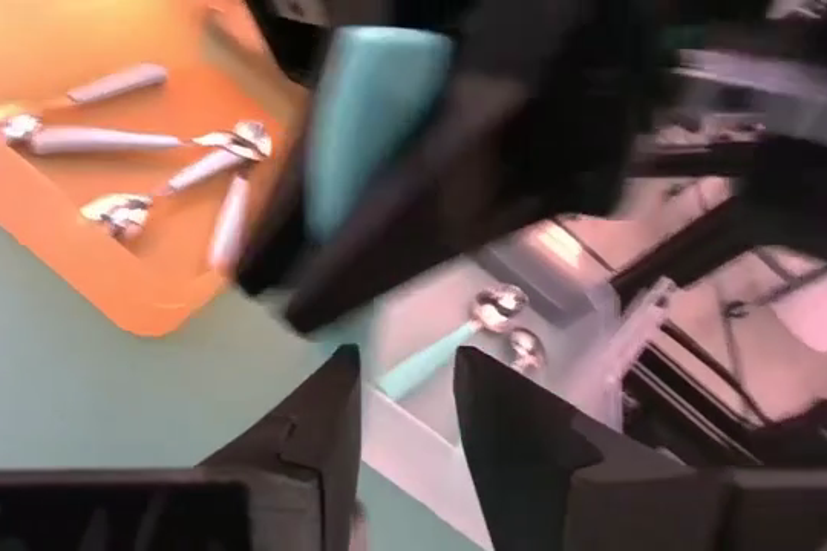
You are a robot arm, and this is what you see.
For the fingers to point straight at the teal handle at (369,129), how much horizontal and vertical travel is needed? Answer in metres.
left 0.009 metres / up 0.050 metres
How far should I advance the hand so its fingertips are level with the orange tray at (103,276)? Answer in metres.
0.125 metres
how much left or right till im lined up with the orange tray at (103,276)
Answer in metres.
left 0.136 metres
